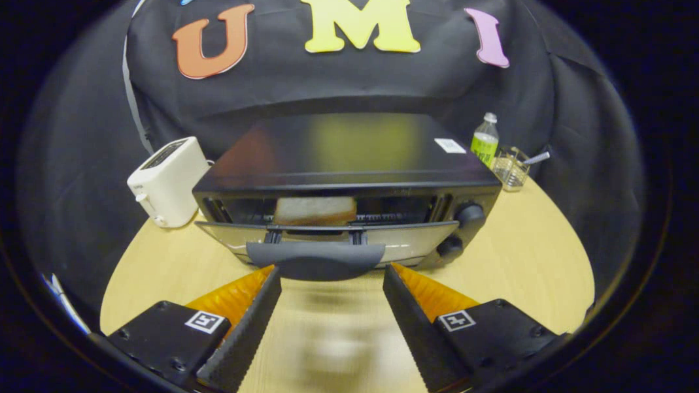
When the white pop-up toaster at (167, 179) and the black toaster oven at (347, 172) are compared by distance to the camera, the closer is the black toaster oven.
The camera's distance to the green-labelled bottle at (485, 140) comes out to 41.1 cm.
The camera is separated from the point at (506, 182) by 45.7 cm.
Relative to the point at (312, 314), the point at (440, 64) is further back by 28.5 cm.
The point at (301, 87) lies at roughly 55.5 cm from the camera.
